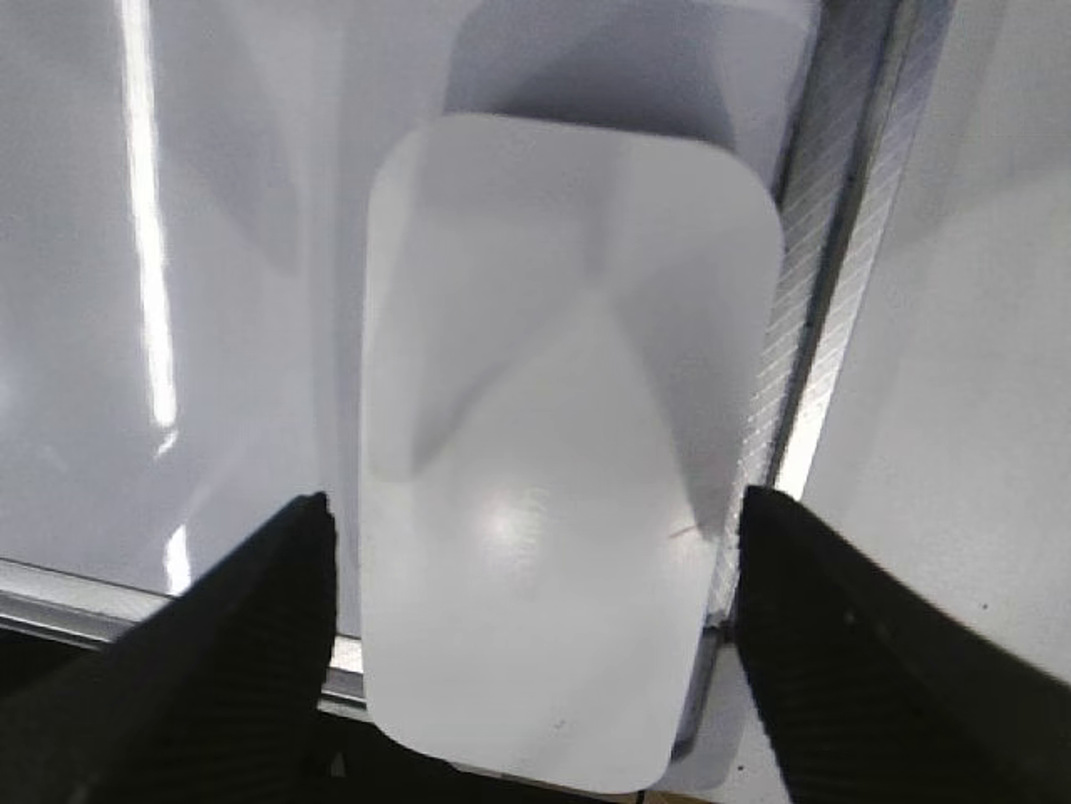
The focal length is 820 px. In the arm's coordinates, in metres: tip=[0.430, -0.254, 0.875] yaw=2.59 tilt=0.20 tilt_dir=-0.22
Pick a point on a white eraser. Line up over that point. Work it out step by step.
White eraser: at (569, 419)
Where the gripper would land: (545, 486)
Offset right in the image ≈ 0.003 m
Offset up in the image ≈ 0.012 m
Image right, in the arm's axes = (cos(yaw), sin(yaw)) = (cos(2.59), sin(2.59)) = (-0.852, 0.524)
Image up, in the arm's axes = (-sin(yaw), cos(yaw)) = (-0.524, -0.852)
Move = offset right × image right + offset up × image up = 0.003 × (-0.852, 0.524) + 0.012 × (-0.524, -0.852) = (-0.009, -0.009) m
Goal = tip + move = (0.430, -0.254) + (-0.009, -0.009) = (0.421, -0.263) m
Length of the move = √((-0.009)² + (-0.009)²) = 0.013 m
Lined up before the move (within 0.02 m)? 0.013 < 0.02, so yes
